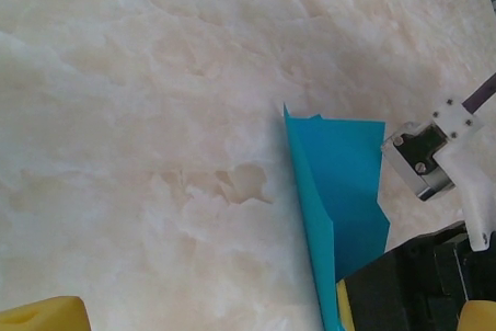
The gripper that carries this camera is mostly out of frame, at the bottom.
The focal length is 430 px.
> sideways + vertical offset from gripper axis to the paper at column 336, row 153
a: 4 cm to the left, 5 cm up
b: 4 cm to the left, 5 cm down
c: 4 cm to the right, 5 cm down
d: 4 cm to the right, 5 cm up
c
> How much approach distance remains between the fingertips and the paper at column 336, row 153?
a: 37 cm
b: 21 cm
b
